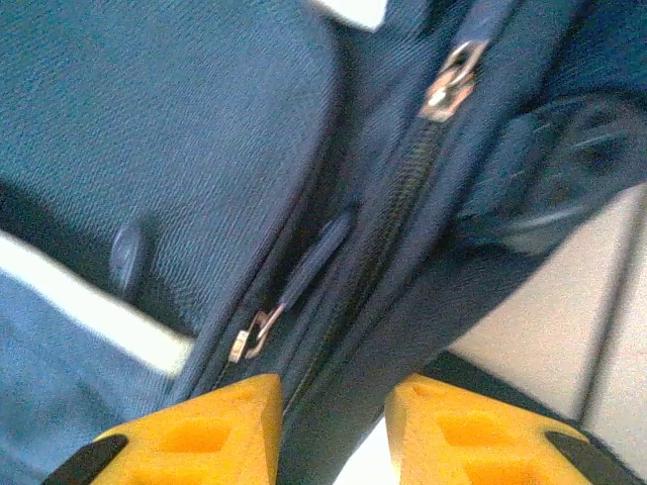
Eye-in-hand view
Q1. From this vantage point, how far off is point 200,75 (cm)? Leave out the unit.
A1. 11

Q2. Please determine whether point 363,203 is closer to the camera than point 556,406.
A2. yes

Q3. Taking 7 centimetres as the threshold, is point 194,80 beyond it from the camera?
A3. yes

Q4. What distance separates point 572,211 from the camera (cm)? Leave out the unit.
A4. 8

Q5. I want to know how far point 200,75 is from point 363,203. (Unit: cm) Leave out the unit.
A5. 6

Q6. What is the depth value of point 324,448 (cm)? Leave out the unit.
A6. 10

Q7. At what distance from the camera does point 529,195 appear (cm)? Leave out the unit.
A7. 8

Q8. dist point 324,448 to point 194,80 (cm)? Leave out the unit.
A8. 10

